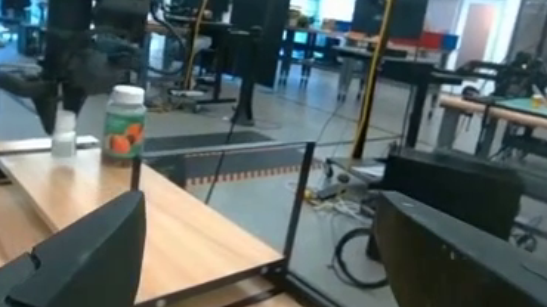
1. please estimate depth for the green-and-orange-labelled bottle at (126, 124)
Answer in a sentence.
That's 2 feet.
2. What's the length of the vector from the spot at (405, 170) to the green-and-orange-labelled bottle at (126, 124)? Answer in a sentence.
I get 6 feet.
3. From the spot at (249, 121), how far is the spot at (346, 186)? Answer in a sentence.
I'd say 4 feet.
4. Compare the spot at (249, 121) with the spot at (346, 186): which one is closer to the camera? Tell me briefly.
Closer: the spot at (346, 186)
5. Assess if the spot at (323, 276) is at a larger distance from the camera than the spot at (485, 158). (yes/no)
No
6. Tell which is farther away: the spot at (70, 133) or the spot at (427, 152). Answer in a sentence.
That would be the spot at (427, 152).
